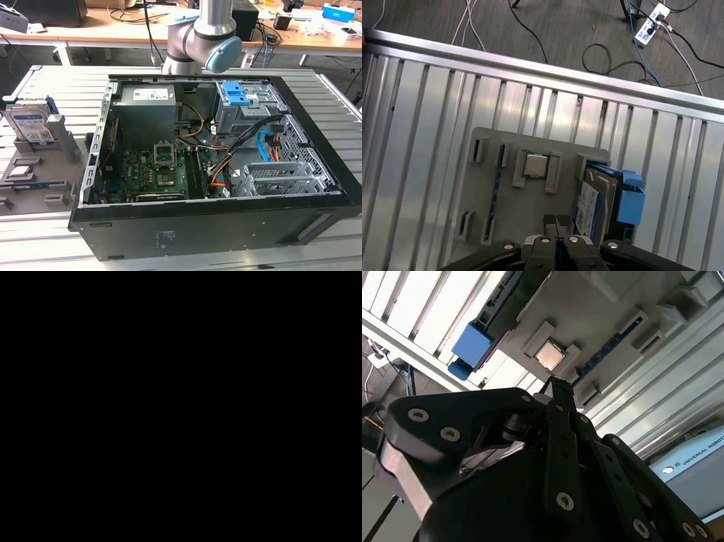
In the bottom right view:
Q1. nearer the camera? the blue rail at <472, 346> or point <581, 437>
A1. point <581, 437>

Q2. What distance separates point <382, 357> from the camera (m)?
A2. about 1.196 m

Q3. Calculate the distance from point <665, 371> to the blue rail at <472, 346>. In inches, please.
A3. about 11.7 in

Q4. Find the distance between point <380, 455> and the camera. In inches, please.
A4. about 3.1 in

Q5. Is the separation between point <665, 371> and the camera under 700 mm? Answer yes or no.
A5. yes

